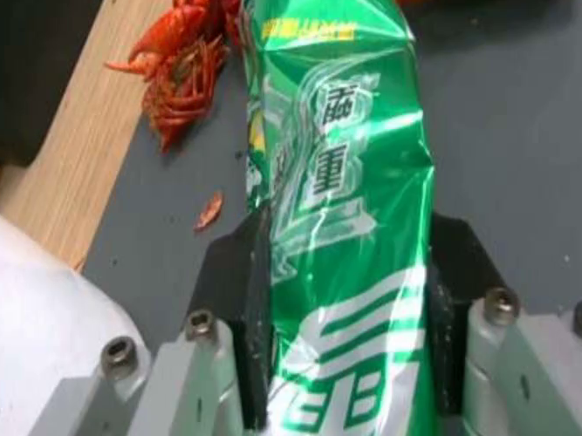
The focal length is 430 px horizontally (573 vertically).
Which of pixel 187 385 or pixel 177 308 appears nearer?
pixel 187 385

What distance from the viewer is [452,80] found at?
156 millimetres

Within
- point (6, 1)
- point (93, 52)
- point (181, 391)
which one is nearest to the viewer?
point (181, 391)

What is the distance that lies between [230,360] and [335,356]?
0.024m

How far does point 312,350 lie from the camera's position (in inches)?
3.86

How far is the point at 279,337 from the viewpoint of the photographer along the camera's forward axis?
0.334ft

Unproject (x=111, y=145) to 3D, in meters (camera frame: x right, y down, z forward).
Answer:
(-0.122, -0.037, 0.287)

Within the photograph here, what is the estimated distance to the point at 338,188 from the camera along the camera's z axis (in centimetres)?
10.6

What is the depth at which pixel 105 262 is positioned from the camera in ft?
0.811

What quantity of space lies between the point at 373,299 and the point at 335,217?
18 millimetres

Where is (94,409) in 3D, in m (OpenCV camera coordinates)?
(-0.034, 0.025, 0.074)

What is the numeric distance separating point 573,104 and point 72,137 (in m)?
0.322

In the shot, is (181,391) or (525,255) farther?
(525,255)

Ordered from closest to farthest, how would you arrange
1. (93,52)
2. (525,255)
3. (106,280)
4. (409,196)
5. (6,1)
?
(409,196)
(525,255)
(106,280)
(6,1)
(93,52)

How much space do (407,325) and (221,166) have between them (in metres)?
0.140

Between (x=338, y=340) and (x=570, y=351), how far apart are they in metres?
0.045

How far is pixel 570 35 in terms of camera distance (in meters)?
0.137

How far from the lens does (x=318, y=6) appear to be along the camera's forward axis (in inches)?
4.96

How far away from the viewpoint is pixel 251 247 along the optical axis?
104 mm

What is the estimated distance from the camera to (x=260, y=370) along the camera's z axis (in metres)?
0.092

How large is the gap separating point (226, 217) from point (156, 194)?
0.192ft

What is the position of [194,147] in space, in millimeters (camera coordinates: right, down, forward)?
(-53, -29, 231)
